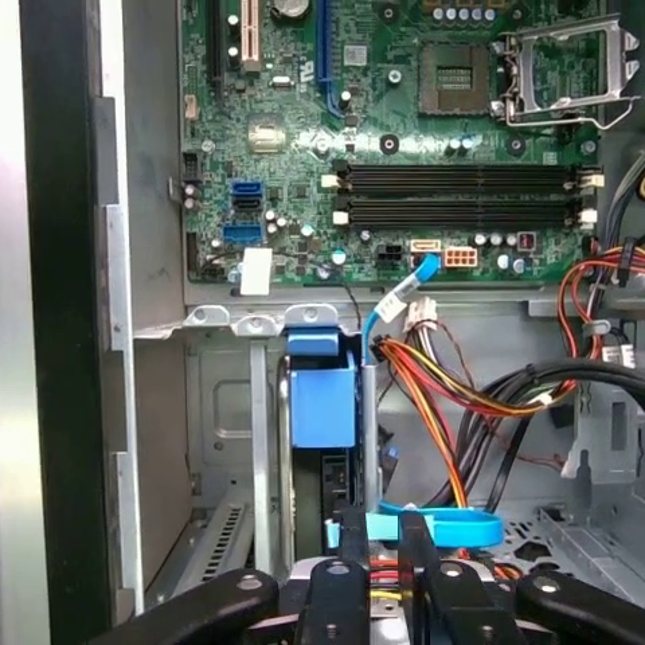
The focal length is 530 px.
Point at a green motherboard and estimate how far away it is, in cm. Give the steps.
Location: (351, 147)
Edge pixels: (183, 143), (597, 143)
Span in the image = 597 − 183 = 414 px
Actual span ≈ 24.3 cm
Depth = focal length × actual span / span in the image = 530 × 24.3 / 414 = 31.1 cm
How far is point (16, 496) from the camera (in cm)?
33.6
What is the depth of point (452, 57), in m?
0.308
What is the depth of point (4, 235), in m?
0.326
